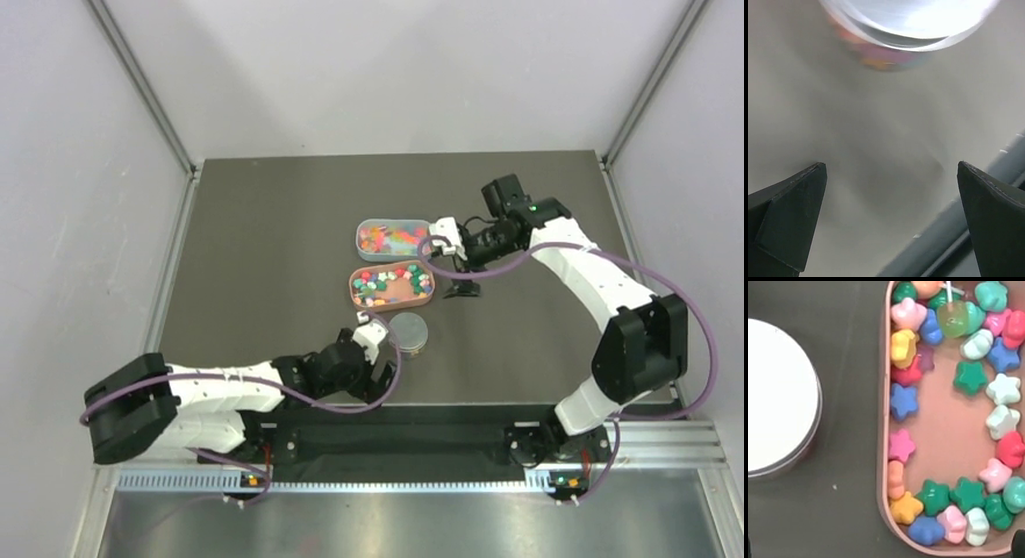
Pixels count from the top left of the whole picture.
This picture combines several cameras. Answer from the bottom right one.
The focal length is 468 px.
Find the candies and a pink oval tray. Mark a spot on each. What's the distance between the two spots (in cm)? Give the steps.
Candies: pixel (970, 495), depth: about 30.3 cm
Pink oval tray: pixel (963, 547), depth: about 30.3 cm
Offset in the image plane: about 3.4 cm
Depth offset = 30.3 - 30.3 = 0.0 cm
Straight-line distance = sqrt(offset in the image plane^2 + depth offset^2) = sqrt(3.4^2 + 0.0^2) = 3.4 cm
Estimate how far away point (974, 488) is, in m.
0.305
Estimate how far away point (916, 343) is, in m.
0.312
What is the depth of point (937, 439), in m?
0.317
